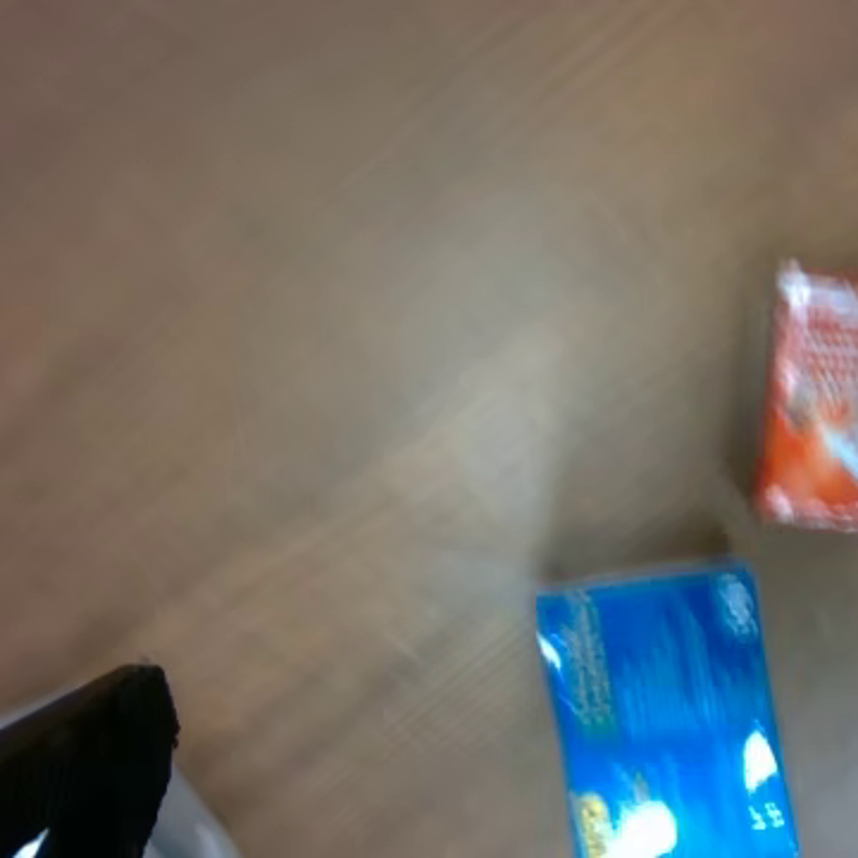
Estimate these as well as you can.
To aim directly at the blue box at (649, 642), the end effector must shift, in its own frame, down.
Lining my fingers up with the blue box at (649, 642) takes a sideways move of 4.3 centimeters to the right.
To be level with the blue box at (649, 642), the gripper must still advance 15.1 centimeters.
